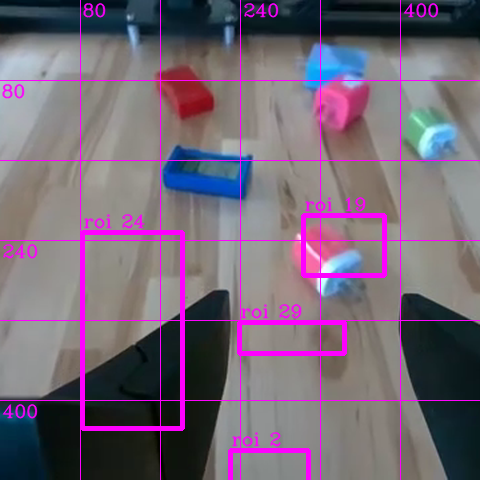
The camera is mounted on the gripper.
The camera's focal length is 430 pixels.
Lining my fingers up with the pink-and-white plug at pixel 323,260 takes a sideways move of two centimetres to the right.
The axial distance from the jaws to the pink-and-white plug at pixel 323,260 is fourteen centimetres.
